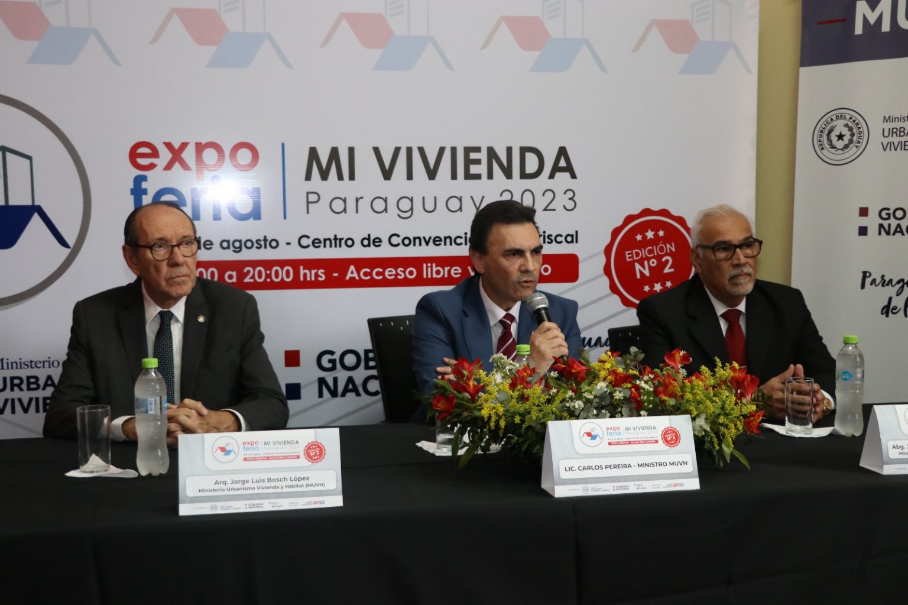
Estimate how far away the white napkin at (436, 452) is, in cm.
207.4
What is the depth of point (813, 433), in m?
2.248
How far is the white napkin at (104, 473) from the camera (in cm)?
183.9
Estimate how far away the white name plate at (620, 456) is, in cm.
171.0
